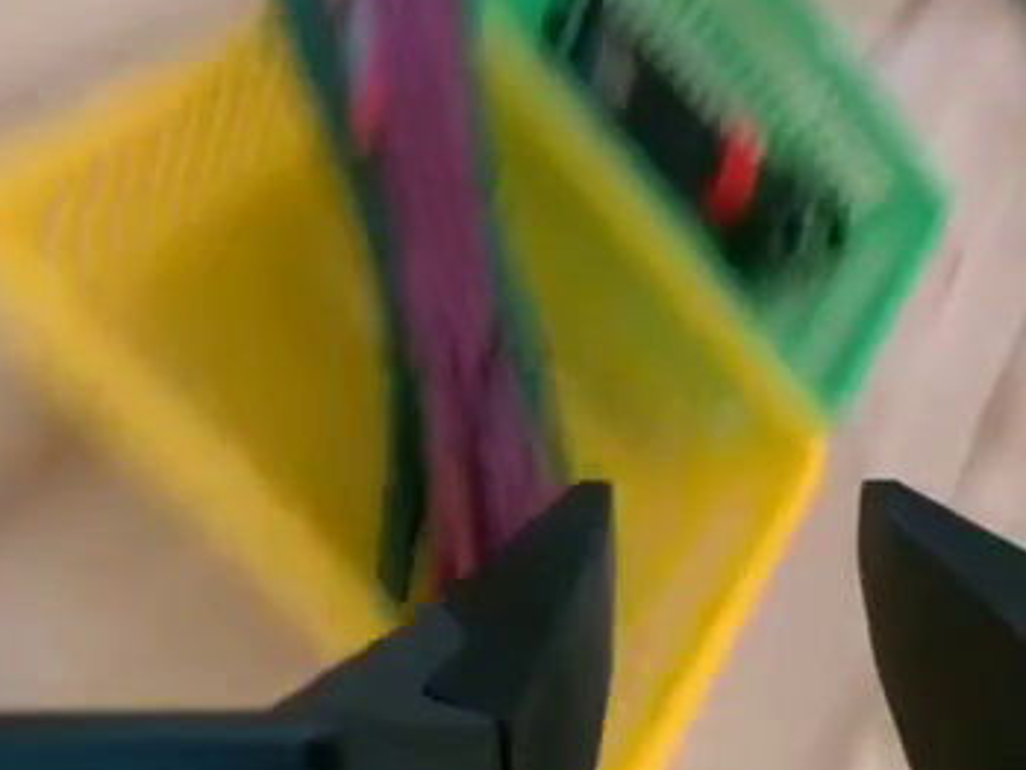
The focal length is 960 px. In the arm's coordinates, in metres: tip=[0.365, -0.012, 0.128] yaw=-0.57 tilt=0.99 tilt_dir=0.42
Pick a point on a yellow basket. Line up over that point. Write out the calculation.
Yellow basket: at (142, 227)
Spot straight below the gripper: (314, 654)
Gap right in the image ≈ -0.054 m
Gap up in the image ≈ 0.076 m
Image right, in the arm's axes = (cos(yaw), sin(yaw)) = (cos(-0.57), sin(-0.57)) = (0.842, -0.540)
Image up, in the arm's axes = (-sin(yaw), cos(yaw)) = (0.540, 0.842)
Move = gap right × image right + gap up × image up = -0.054 × (0.842, -0.540) + 0.076 × (0.540, 0.842) = (-0.004, 0.093) m
New position = tip + move = (0.365, -0.012) + (-0.004, 0.093) = (0.361, 0.081) m
Length of the move = √((-0.004)² + 0.093²) = 0.093 m
Lined up already (within 0.02 m)? 0.093 ≥ 0.02, so no
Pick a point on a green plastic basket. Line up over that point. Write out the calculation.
Green plastic basket: at (739, 30)
Spot straight below the gripper: (314, 654)
Gap right in the image ≈ 0.088 m
Gap up in the image ≈ 0.191 m
Image right, in the arm's axes = (cos(yaw), sin(yaw)) = (cos(-0.57), sin(-0.57)) = (0.842, -0.540)
Image up, in the arm's axes = (-sin(yaw), cos(yaw)) = (0.540, 0.842)
Move = gap right × image right + gap up × image up = 0.088 × (0.842, -0.540) + 0.191 × (0.540, 0.842) = (0.177, 0.113) m
New position = tip + move = (0.365, -0.012) + (0.177, 0.113) = (0.542, 0.101) m
Length of the move = √(0.177² + 0.113²) = 0.210 m
Lined up already (within 0.02 m)? 0.210 ≥ 0.02, so no
